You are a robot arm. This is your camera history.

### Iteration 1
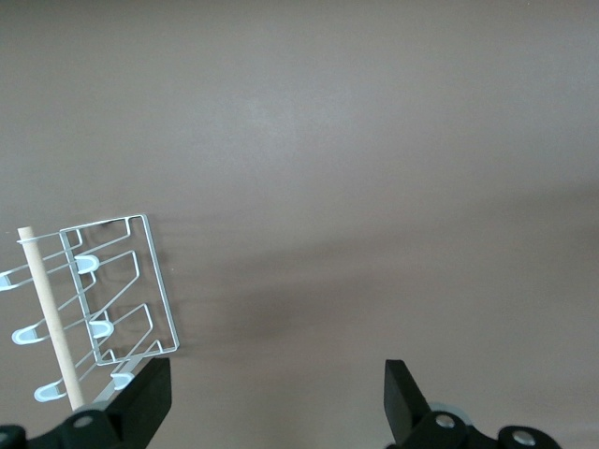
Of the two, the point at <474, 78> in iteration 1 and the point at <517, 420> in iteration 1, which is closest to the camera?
the point at <474, 78> in iteration 1


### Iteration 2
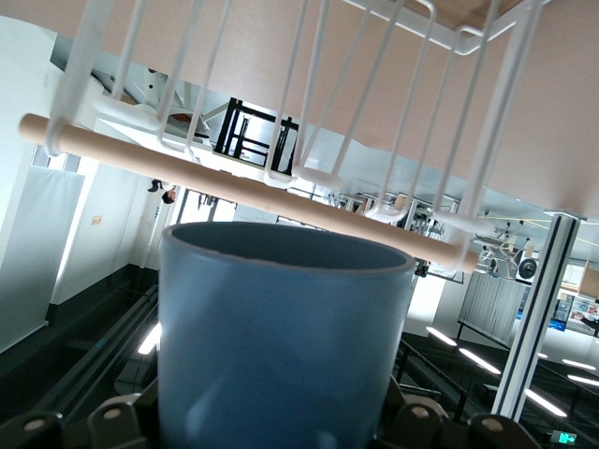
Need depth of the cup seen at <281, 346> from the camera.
8.0 centimetres

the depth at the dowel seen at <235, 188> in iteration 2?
18.4 centimetres

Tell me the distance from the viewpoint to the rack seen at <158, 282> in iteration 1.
58.2 centimetres


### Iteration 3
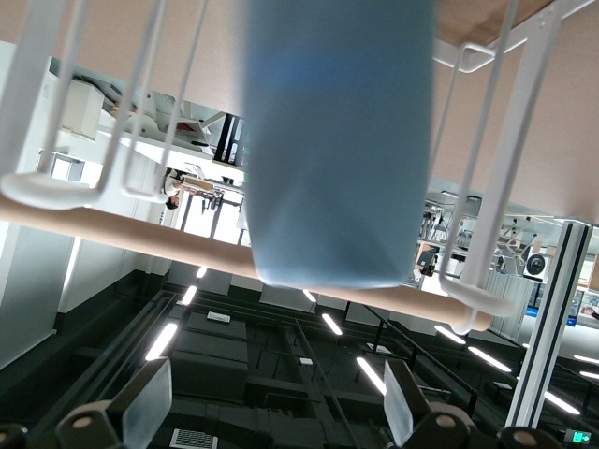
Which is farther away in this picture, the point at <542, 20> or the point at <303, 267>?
the point at <542, 20>

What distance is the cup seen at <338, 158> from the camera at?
10.7 centimetres

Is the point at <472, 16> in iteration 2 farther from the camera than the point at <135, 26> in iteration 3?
no

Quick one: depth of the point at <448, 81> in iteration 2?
34.9 centimetres

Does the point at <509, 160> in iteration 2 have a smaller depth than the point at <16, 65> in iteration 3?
no

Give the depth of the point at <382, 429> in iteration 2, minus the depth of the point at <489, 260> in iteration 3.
-3.2 centimetres

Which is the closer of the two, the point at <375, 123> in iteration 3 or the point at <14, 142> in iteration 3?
the point at <375, 123> in iteration 3

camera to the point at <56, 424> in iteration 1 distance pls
61.0 centimetres

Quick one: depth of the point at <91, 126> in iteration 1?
54.4 centimetres

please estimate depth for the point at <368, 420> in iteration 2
9.5 centimetres

